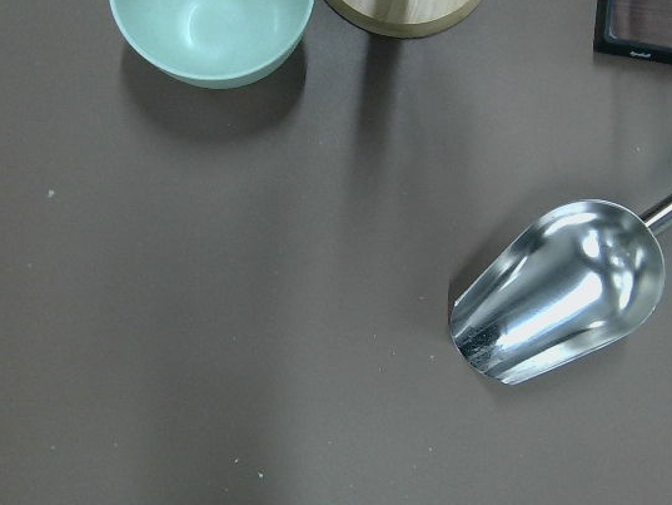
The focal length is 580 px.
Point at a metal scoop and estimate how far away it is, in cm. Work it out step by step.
Location: (558, 285)
Edge pixels: (584, 200), (641, 322)
Span in the image = sqrt((641 - 584)**2 + (322 - 200)**2) = 135 px
True span ~ 9.1 cm
Depth = focal length * true span / span in the image = 580 * 9.1 / 135 = 39.1 cm
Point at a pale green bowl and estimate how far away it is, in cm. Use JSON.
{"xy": [213, 11], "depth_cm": 42.5}
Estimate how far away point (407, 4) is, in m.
0.437
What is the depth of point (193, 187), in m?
0.419
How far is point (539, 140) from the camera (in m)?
0.440
